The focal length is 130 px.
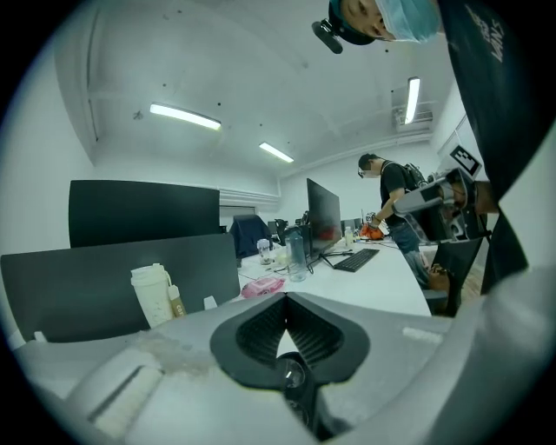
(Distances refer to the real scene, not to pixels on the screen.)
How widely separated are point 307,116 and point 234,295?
11.058 ft

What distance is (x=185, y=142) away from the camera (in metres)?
2.362

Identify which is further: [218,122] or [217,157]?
[217,157]

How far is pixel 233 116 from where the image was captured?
2.133 metres

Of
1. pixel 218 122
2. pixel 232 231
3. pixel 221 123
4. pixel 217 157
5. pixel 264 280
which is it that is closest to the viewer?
pixel 264 280

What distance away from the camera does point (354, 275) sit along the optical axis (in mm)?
529

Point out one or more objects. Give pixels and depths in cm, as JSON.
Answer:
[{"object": "case", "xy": [262, 287], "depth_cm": 46.9}]

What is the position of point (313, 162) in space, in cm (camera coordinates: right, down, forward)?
(90.5, -182.2, 354.5)

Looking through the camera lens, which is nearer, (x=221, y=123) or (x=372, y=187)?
(x=221, y=123)

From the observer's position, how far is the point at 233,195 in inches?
128.77

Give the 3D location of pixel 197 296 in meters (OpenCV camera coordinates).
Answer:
(-0.256, 0.217, 0.329)

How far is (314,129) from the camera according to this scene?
2.792 m

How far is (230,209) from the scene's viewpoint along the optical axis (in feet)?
11.720

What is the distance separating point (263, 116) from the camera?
2.259m

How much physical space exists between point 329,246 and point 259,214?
3.479m

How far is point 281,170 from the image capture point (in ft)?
14.362

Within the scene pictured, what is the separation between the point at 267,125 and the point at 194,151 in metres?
1.825

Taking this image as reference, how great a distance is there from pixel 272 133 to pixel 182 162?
2.198m
